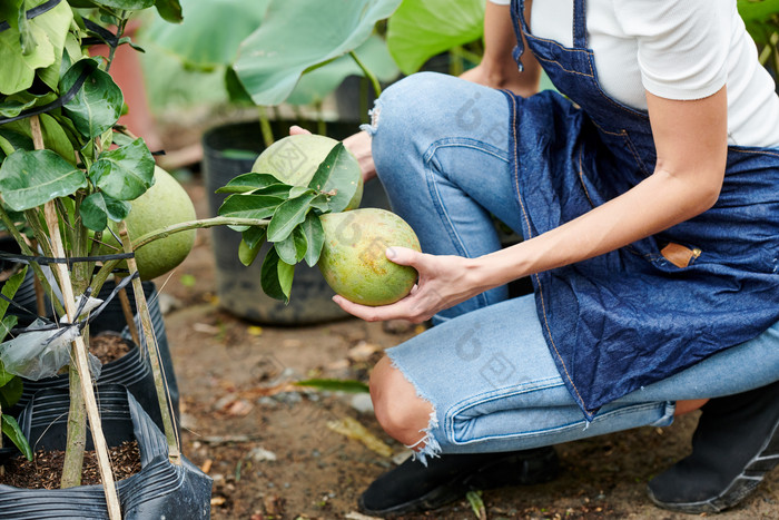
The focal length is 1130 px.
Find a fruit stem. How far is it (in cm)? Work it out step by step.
Pixel: (196, 226)
Opposite edges: (132, 242), (268, 219)
Size in the image = sqrt((268 - 132)**2 + (242 - 219)**2) = 138 px
Physical size ~ 15.5 cm
Depth = focal length * physical size / size in the image = 1130 * 15.5 / 138 = 126.9 cm
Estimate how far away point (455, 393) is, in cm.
145.4
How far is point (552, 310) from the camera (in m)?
1.464
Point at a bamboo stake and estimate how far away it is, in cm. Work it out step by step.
Pixel: (153, 350)
Opposite edges: (121, 221), (177, 463)
Size in the image = sqrt((177 - 121)**2 + (463 - 221)**2) = 248 px
Physical size ~ 28.4 cm
Depth = focal length * physical size / size in the image = 1130 * 28.4 / 248 = 129.4 cm
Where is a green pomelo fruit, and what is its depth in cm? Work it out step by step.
Pixel: (154, 219)
Opposite edges: (145, 278), (170, 175)
Size in the image = sqrt((170 - 145)**2 + (278 - 175)**2) = 106 px
Physical size ~ 13.7 cm
Depth = focal length * physical size / size in the image = 1130 * 13.7 / 106 = 146.0 cm
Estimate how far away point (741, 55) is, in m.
1.396
